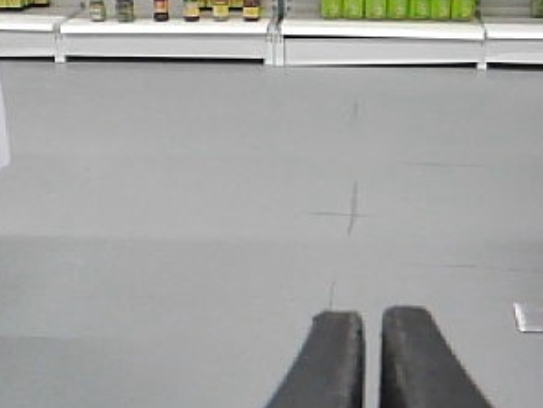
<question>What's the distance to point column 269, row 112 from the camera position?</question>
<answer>3.307 m</answer>
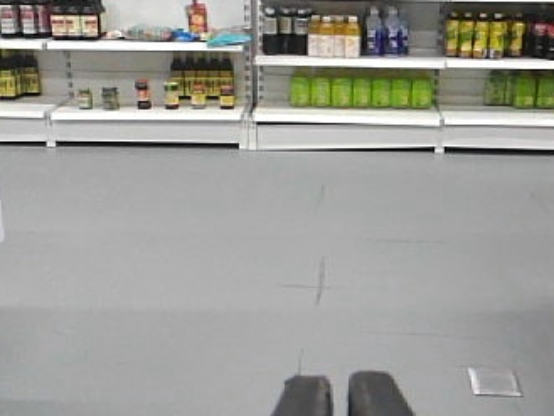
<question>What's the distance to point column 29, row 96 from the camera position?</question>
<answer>4.233 m</answer>
